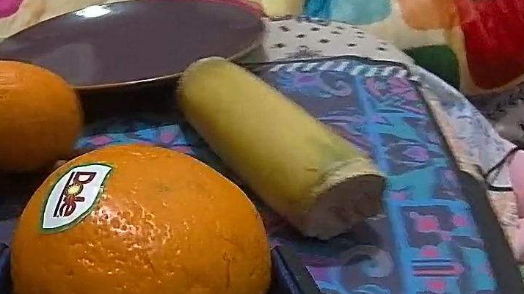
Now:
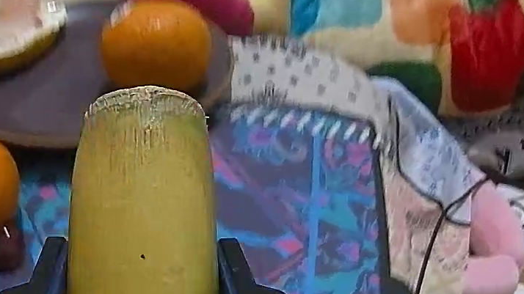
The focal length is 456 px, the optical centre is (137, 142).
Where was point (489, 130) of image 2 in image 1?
[511, 104]
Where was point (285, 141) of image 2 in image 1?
[328, 81]
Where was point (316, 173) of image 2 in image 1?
[365, 101]
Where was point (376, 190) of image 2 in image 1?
[426, 110]
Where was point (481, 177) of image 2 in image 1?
[513, 147]
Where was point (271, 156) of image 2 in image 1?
[318, 92]
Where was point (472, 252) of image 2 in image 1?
[519, 214]
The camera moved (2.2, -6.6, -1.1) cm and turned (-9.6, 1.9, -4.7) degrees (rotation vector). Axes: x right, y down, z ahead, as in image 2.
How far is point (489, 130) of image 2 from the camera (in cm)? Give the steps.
In image 1: (511, 104)
Lens distortion: too large to triangulate
Depth ≈ 44.6 cm
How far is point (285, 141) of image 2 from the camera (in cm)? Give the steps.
In image 1: (328, 81)
Lens distortion: too large to triangulate
Depth ≈ 25.1 cm
